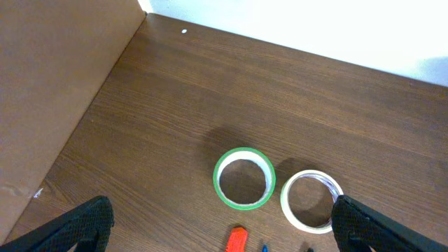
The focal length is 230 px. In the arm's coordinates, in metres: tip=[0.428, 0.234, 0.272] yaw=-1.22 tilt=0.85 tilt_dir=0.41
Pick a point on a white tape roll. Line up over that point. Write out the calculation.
White tape roll: at (318, 175)
Spot straight below the gripper: (233, 217)
Gap right in the image ≈ 0.133 m
Gap up in the image ≈ 0.062 m
Image right, in the arm's axes = (cos(yaw), sin(yaw)) = (cos(-1.22), sin(-1.22)) = (0.344, -0.939)
Image up, in the arm's axes = (-sin(yaw), cos(yaw)) = (0.939, 0.344)
Move = gap right · image right + gap up · image up = 0.133 · (0.344, -0.939) + 0.062 · (0.939, 0.344) = (0.104, -0.104) m
Target = tip + move = (0.428, 0.234) + (0.104, -0.104) = (0.532, 0.130) m
Distance to move = √(0.104² + (-0.104)²) = 0.147 m
Lined up before the move (within 0.02 m)? 0.147 ≥ 0.02, so no
